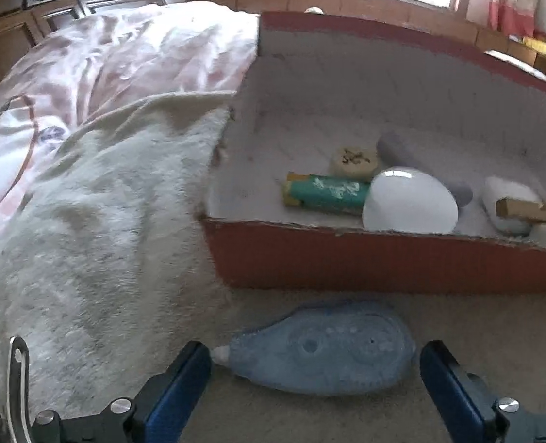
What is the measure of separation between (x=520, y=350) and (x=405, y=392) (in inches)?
2.91

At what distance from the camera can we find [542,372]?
0.311ft

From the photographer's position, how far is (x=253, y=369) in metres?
0.107

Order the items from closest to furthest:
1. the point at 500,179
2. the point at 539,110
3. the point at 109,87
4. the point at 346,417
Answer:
the point at 346,417 → the point at 500,179 → the point at 539,110 → the point at 109,87

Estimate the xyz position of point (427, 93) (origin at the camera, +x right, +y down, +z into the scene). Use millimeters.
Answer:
(123, -112, 210)

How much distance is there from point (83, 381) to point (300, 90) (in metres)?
0.241

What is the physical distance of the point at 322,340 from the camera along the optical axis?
111 mm

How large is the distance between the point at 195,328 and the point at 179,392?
45mm

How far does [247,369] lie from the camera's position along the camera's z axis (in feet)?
0.353

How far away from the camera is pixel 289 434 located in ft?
0.313

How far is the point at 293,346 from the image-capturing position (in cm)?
11.0

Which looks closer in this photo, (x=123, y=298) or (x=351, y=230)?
(x=351, y=230)

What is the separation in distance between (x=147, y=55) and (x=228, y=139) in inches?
17.48

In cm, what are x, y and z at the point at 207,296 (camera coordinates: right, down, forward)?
(-3.1, 3.5, 13.5)

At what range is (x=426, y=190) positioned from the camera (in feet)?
0.387

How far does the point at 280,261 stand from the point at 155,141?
166 millimetres

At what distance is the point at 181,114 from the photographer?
251 millimetres

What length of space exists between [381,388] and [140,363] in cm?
10.7

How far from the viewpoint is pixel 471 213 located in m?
0.167

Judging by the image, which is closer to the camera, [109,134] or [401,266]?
[401,266]

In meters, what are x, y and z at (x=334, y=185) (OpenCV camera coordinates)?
(0.034, -0.021, 0.166)

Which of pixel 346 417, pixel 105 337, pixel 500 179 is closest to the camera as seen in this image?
pixel 346 417

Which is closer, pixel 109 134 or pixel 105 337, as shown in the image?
pixel 105 337
